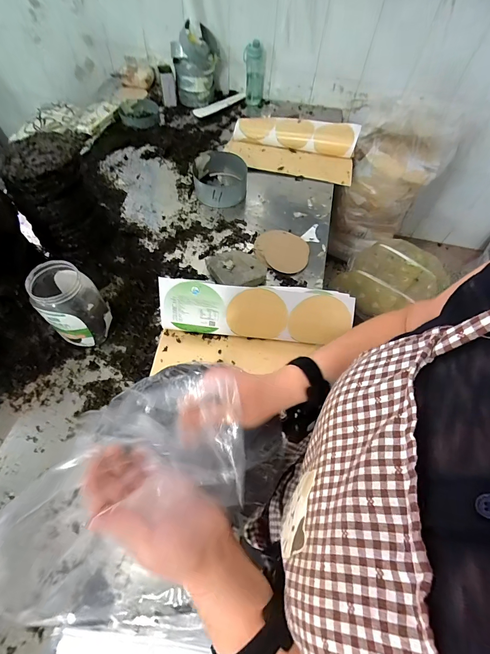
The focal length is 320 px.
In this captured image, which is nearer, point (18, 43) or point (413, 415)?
point (413, 415)

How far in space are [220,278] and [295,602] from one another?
30.01 inches

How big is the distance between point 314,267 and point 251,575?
2.783 feet

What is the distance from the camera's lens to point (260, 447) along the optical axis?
1.223 ft

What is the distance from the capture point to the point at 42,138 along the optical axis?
0.823 meters

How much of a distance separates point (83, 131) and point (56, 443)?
3.852 ft

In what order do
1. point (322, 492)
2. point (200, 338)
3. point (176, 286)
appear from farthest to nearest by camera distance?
point (200, 338) → point (176, 286) → point (322, 492)

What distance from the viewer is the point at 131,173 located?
3.868 ft

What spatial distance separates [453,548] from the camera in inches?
5.90

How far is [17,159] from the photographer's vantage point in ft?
2.598

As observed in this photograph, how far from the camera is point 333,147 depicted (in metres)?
1.268

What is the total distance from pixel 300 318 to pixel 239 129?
0.949 m

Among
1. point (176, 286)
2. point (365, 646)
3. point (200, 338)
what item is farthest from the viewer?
point (200, 338)

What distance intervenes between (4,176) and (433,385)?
3.198ft

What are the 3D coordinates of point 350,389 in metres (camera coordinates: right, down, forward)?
(0.083, 0.050, 0.249)

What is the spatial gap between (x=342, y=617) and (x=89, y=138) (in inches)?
60.39

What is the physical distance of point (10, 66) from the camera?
1545mm

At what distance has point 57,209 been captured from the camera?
836 millimetres

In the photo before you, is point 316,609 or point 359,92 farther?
point 359,92

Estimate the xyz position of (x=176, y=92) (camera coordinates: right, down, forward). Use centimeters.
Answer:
(-30.2, -103.7, 139.4)

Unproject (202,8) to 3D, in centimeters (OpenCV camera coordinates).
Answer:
(-17.3, -129.1, 128.2)

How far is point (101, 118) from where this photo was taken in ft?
4.114

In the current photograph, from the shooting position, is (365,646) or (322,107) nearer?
(365,646)
